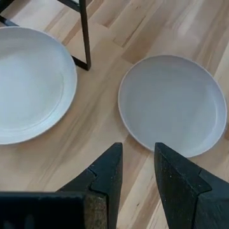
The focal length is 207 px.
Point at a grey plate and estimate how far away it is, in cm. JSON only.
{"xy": [173, 103], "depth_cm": 36.5}
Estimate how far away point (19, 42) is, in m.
0.351
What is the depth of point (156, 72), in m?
0.380
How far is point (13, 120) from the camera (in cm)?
32.1
